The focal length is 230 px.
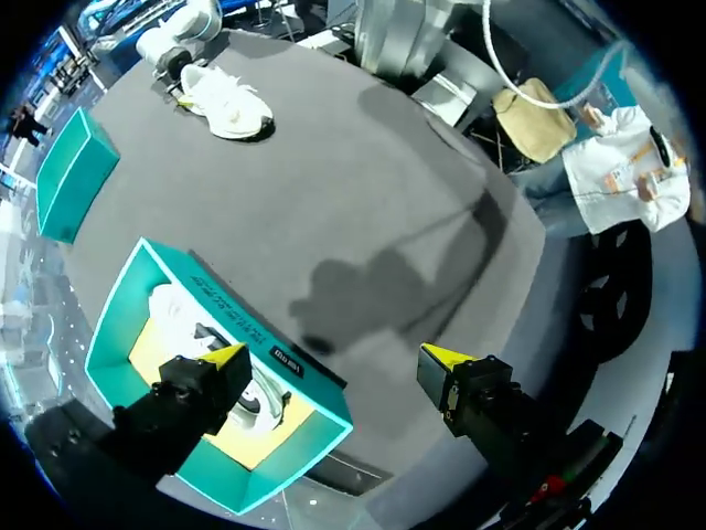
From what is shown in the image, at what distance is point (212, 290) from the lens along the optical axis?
307 mm

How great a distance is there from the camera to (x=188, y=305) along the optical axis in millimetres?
297

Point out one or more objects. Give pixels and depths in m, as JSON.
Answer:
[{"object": "shoe", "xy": [227, 99], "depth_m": 0.324}]

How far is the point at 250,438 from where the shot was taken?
0.327 meters

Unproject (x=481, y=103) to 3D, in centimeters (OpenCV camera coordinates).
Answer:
(72.7, -86.2, 86.7)

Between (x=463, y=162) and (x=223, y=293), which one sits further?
(x=463, y=162)

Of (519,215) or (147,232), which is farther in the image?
(519,215)

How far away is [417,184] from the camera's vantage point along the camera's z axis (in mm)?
437

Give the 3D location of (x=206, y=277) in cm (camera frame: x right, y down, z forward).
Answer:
(-23.1, 2.2, 34.0)

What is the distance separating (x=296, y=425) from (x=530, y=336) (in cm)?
182.8

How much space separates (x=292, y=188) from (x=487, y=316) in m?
0.471

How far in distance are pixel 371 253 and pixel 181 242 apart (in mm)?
359

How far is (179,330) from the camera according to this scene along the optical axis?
0.270 m

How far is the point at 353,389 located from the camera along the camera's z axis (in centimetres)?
37.3

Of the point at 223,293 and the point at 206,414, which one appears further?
the point at 223,293

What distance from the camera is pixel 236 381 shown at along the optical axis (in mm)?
93

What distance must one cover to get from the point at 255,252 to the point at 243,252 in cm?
2.3

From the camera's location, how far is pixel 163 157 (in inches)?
14.73
